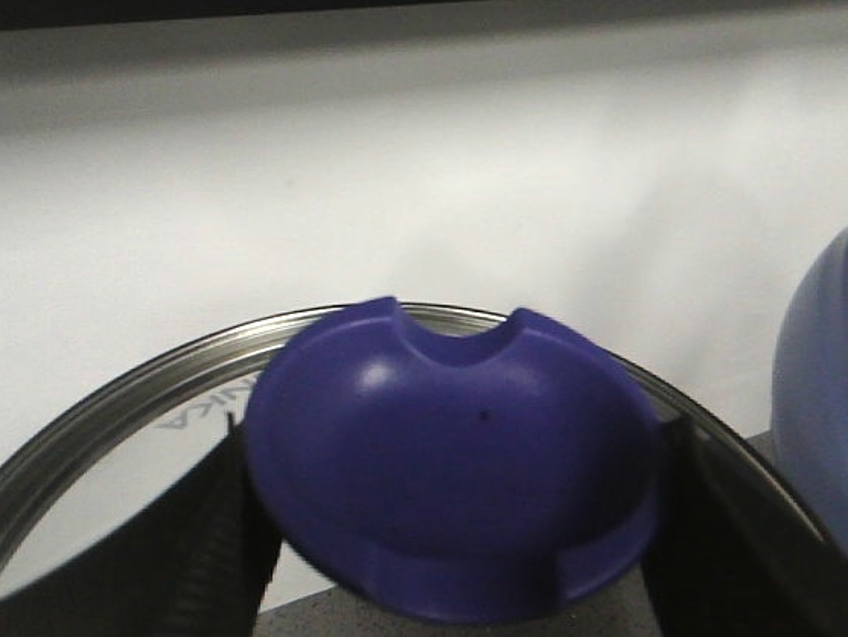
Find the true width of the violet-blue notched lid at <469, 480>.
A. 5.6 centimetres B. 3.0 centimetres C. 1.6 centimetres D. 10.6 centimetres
A
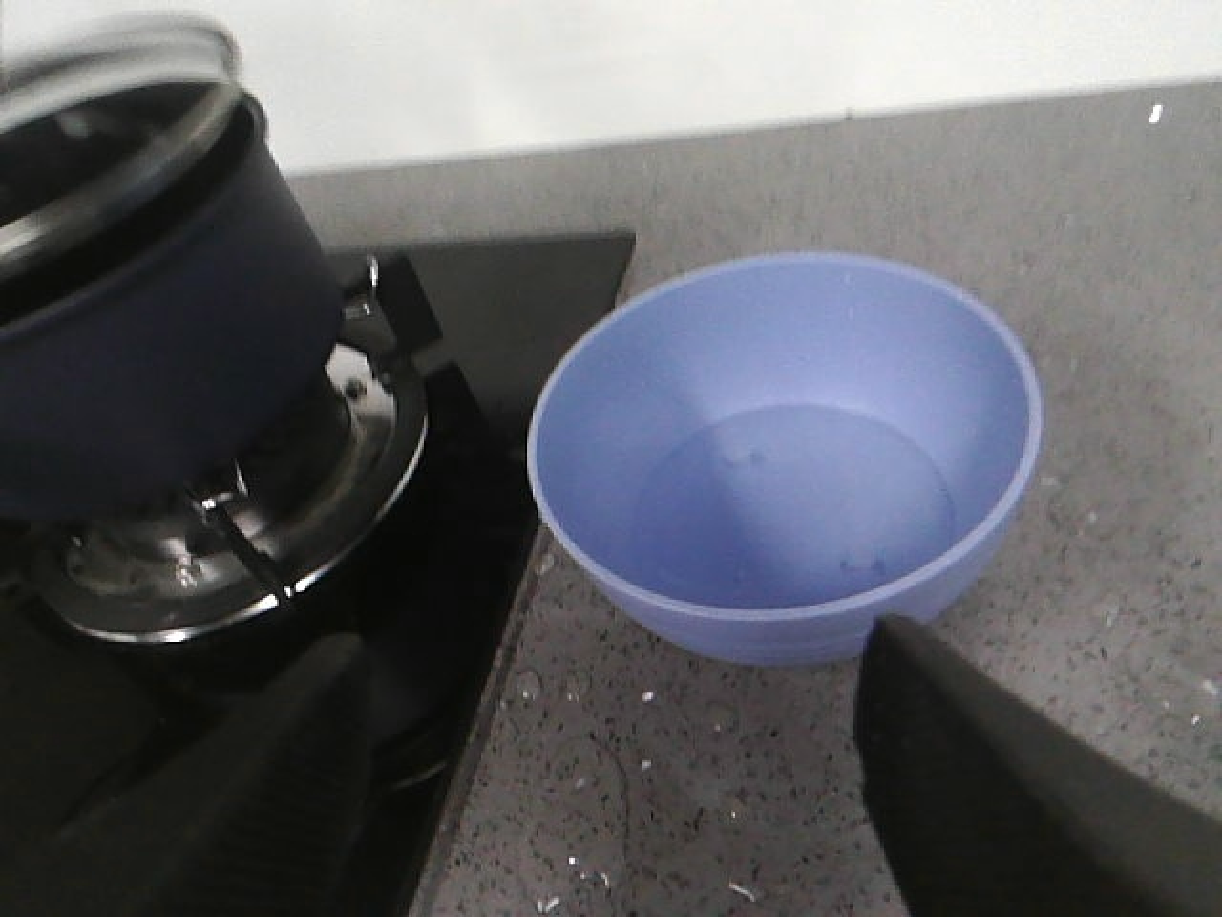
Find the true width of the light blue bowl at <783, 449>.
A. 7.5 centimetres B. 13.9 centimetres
B
